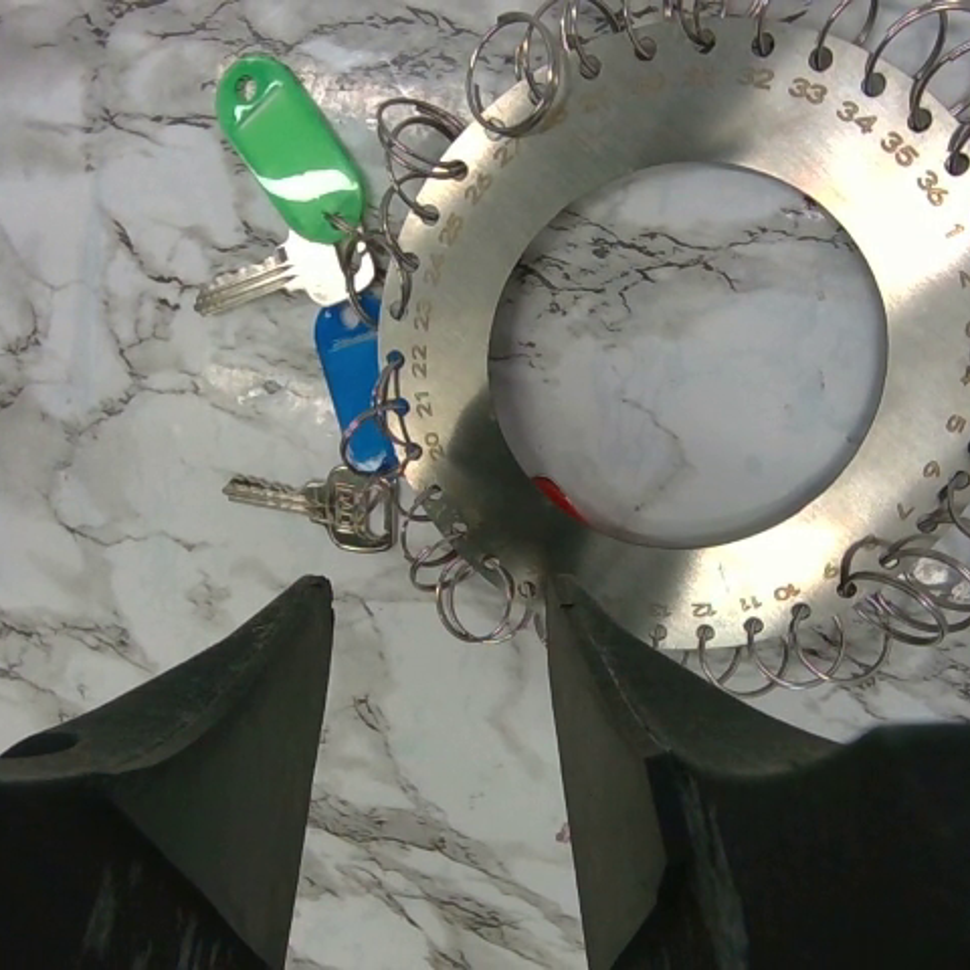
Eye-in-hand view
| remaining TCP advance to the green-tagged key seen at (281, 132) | 10.8 cm |
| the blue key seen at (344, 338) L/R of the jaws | Left |
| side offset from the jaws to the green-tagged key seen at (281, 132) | Left 3.8 cm |
